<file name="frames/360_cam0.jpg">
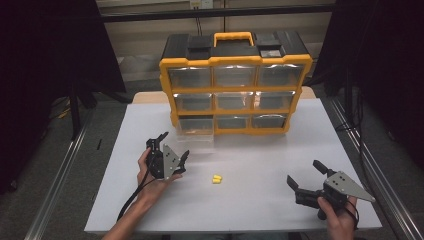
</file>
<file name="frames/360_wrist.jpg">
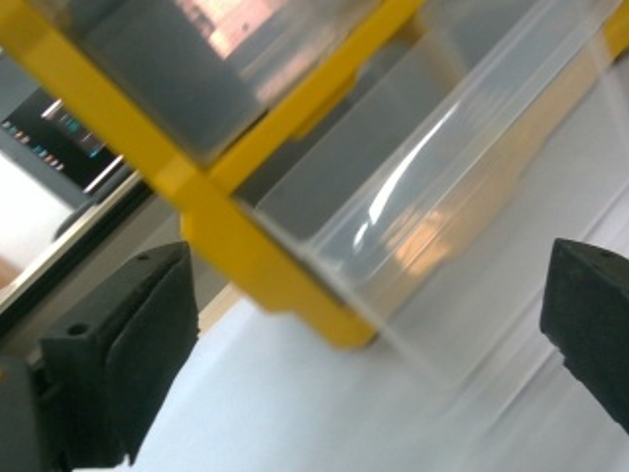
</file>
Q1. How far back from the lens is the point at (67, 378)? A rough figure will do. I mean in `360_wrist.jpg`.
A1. 0.06 m.

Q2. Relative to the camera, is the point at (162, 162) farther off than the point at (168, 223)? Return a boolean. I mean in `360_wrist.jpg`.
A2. False

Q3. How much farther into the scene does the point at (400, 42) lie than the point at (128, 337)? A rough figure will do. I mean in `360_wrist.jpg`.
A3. 0.12 m.

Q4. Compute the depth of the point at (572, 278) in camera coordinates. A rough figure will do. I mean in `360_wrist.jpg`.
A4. 0.08 m.

